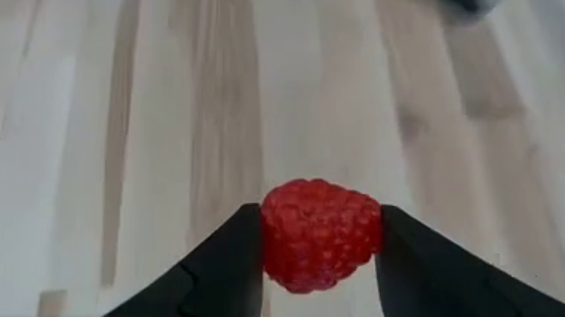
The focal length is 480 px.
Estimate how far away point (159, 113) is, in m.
0.32
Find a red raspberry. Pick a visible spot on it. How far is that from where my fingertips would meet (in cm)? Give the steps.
Where the fingertips would meet: pixel (323, 223), depth ≈ 10.9 cm
Red raspberry: pixel (322, 228), depth ≈ 9.0 cm
Ahead = object depth - fingertip depth = 9.0 - 10.9 = -1.9 cm
Right of the fingertips ≈ -0.2 cm
Down from the fingertips ≈ -0.2 cm
Distance = √(ahead² + right² + down²) = √((-1.9)² + (-0.2)² + (-0.2)²) = 1.9 cm
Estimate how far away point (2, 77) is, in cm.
34.7
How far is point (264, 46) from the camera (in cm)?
34.2
